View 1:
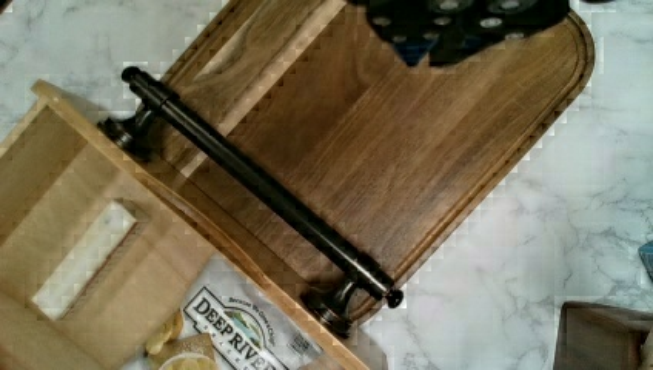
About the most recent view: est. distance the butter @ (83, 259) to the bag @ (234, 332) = 151 millimeters
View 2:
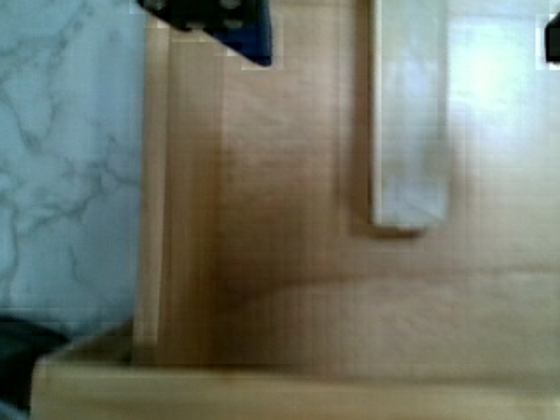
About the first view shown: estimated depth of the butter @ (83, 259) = 427 millimeters
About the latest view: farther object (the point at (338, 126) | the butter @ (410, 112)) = the point at (338, 126)
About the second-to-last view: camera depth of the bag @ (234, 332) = 412 millimeters
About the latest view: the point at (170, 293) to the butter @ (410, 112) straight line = 121 millimeters
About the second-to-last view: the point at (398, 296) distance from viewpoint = 377 millimeters
